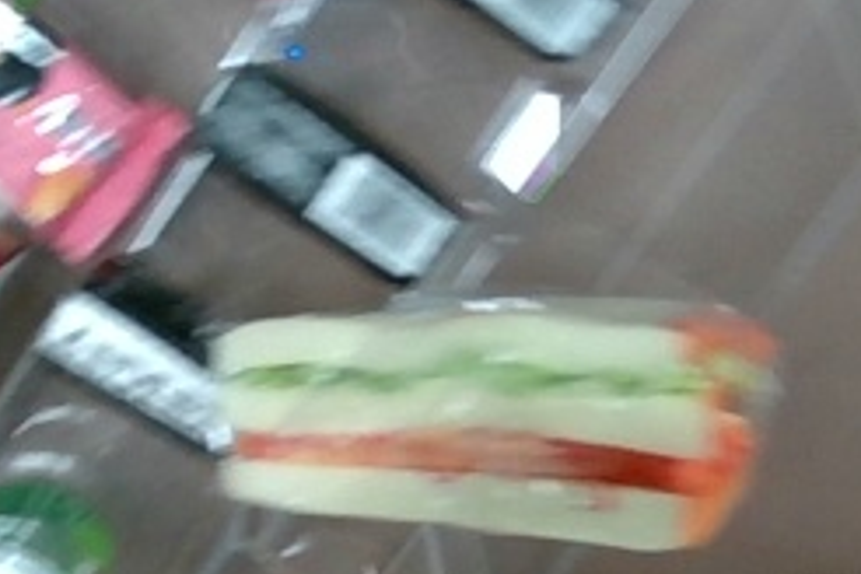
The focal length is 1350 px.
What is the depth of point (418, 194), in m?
0.36
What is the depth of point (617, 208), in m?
0.51
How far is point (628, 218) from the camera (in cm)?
51.0
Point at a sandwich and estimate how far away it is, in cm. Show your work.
Position in the image: (596, 425)
Edges: (484, 528), (498, 301)
Size in pixels = sqrt((498 - 484)^2 + (528 - 301)^2) = 227 px
True size: about 5.1 cm
Distance = focal length * true size / size in pixels = 1350 * 5.1 / 227 = 30.3 cm
